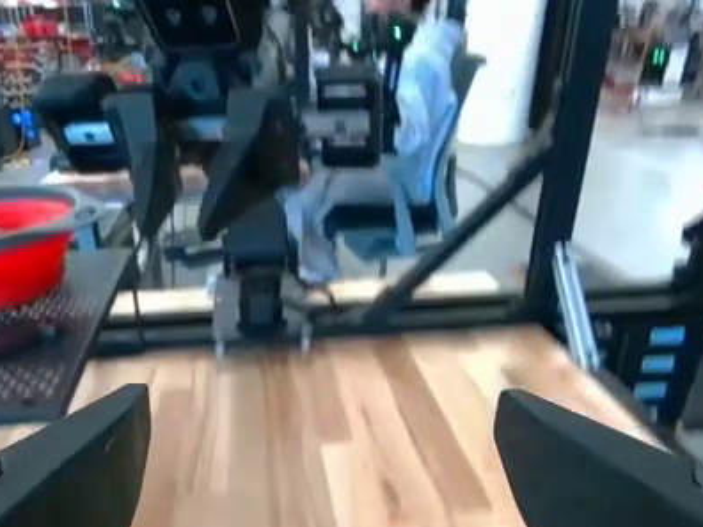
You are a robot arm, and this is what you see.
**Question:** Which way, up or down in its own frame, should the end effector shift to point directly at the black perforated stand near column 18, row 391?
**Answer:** down

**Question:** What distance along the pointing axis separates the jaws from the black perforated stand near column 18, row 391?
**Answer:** 26.9 centimeters

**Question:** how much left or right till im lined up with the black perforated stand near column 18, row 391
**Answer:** left: 19.4 centimeters

